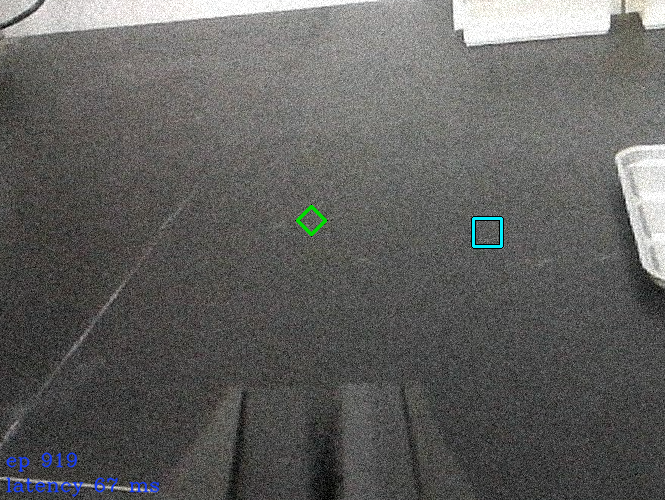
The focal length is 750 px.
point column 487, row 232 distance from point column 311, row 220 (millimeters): 113
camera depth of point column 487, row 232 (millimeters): 432
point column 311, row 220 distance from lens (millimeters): 478
